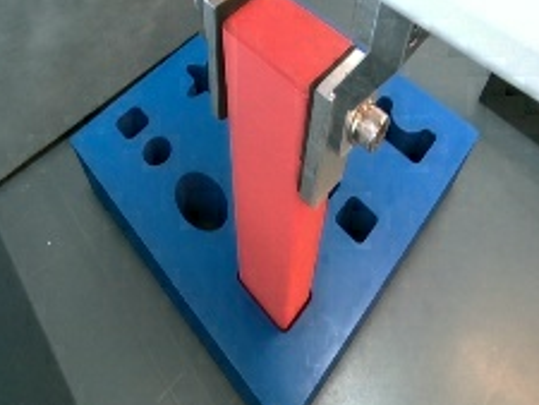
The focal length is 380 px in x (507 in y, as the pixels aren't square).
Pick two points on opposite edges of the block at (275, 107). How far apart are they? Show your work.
True size ≈ 13.3 cm
Edge pixels: (247, 289), (293, 1)
Size in pixels = √((293 - 247)² + (289 - 1)²) = 292 px
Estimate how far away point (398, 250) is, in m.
0.248
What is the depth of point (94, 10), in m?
0.368
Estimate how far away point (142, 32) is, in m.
0.393
